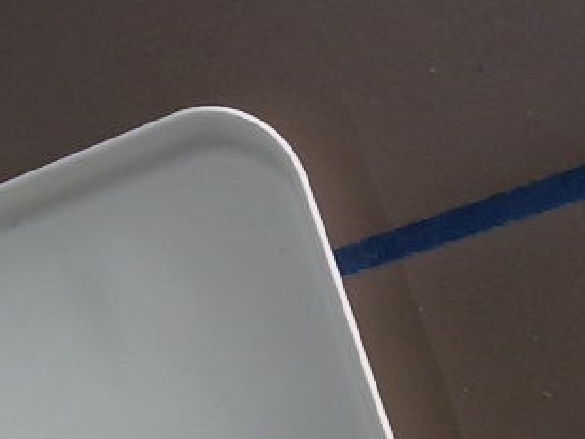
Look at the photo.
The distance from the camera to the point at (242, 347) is 0.29 meters.
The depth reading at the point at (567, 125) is 0.26 meters.
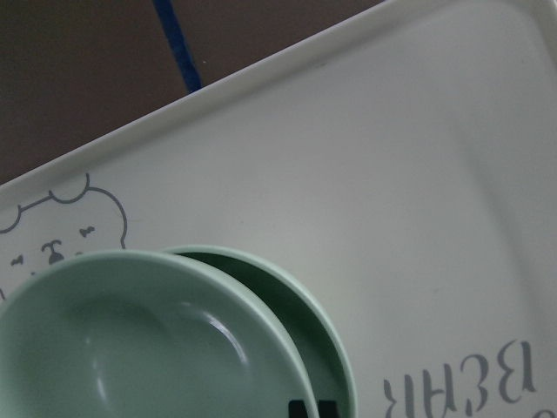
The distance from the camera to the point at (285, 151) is 0.22 meters.
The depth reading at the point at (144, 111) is 0.24 meters.
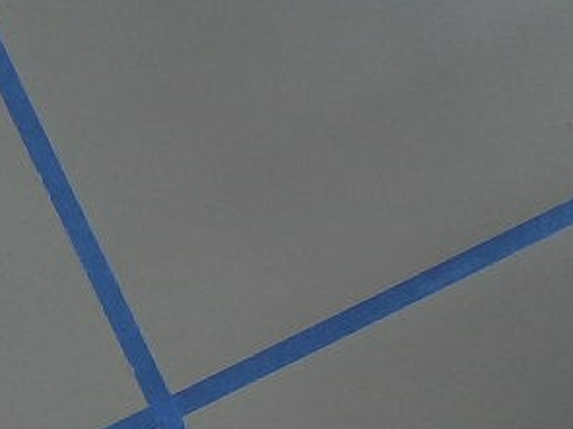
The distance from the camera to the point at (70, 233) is 0.38 meters.
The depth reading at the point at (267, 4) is 0.40 meters.
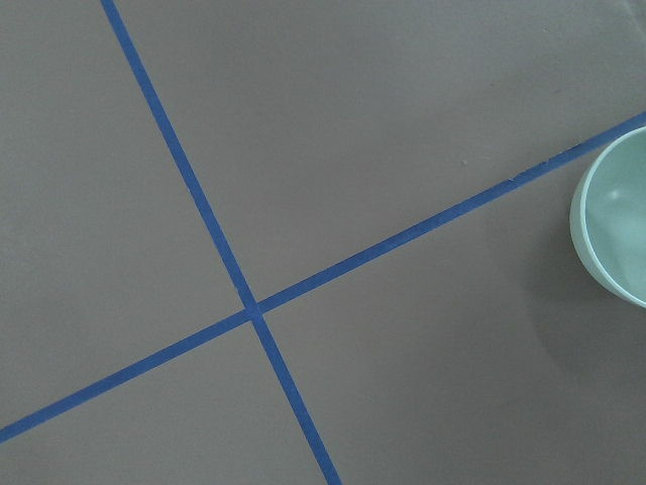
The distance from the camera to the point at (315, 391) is 0.37 meters.
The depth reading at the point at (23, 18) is 0.39 meters.
